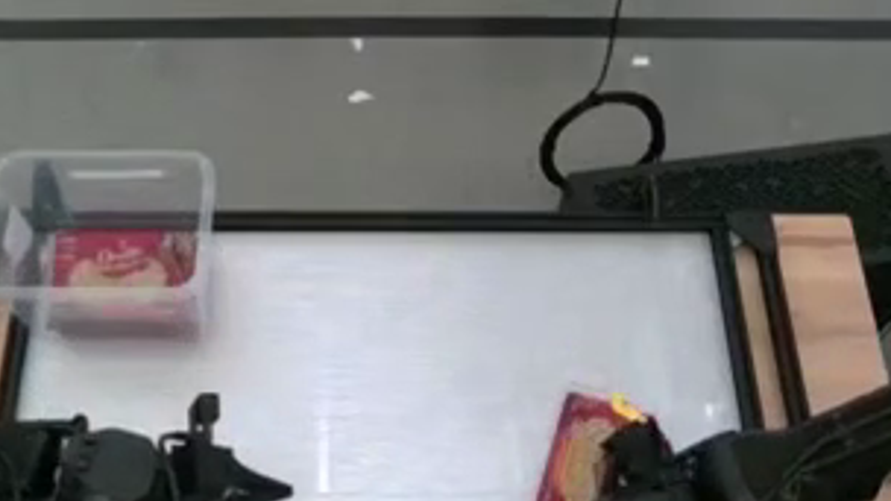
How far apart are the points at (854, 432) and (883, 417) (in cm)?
2.3
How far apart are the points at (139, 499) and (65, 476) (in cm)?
7.2
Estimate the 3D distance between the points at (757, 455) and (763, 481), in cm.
2.1
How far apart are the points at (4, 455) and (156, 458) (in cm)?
13.2
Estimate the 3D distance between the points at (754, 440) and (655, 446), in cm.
15.7
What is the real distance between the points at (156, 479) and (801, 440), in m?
0.55
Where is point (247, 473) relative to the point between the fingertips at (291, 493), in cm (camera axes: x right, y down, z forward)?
-4.0, -2.3, -2.4
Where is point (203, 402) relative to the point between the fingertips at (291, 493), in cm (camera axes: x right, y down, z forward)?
-8.2, -9.1, -2.9
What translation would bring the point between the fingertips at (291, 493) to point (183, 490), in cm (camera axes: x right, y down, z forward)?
-8.8, -1.7, -10.0
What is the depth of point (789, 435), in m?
0.74
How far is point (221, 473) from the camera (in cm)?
82.3
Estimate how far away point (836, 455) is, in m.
0.72
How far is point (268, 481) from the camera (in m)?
0.91
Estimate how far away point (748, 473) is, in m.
0.75
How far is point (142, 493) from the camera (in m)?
0.84
